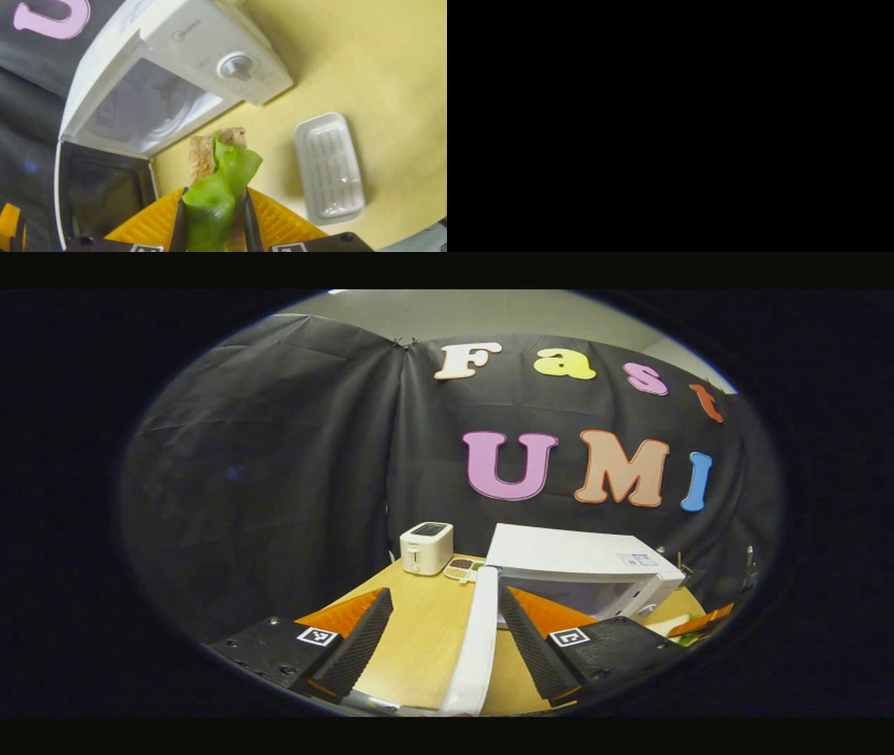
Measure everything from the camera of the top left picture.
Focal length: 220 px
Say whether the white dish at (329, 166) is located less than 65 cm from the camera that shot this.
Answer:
yes
